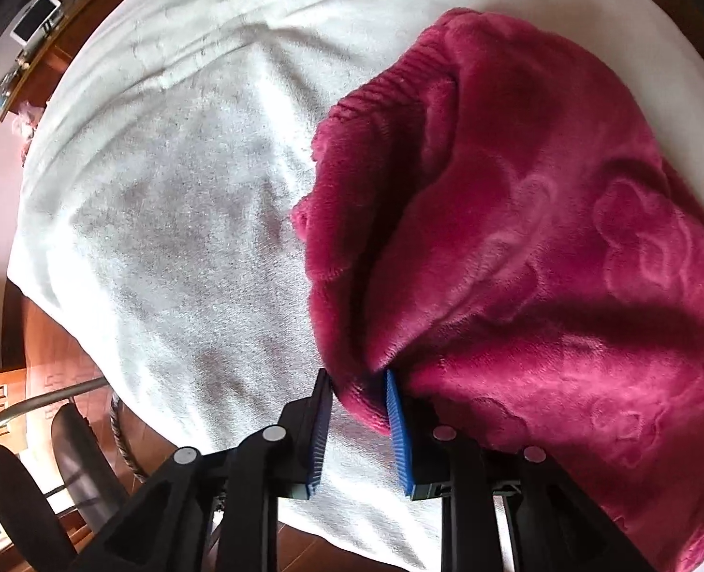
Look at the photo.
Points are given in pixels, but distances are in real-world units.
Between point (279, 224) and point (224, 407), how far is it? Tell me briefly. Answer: Looks like 12.0 cm.
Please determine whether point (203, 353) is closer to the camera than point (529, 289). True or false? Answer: False.
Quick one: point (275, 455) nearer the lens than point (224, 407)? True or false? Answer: True.
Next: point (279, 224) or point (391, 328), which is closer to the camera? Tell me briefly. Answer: Going with point (391, 328).
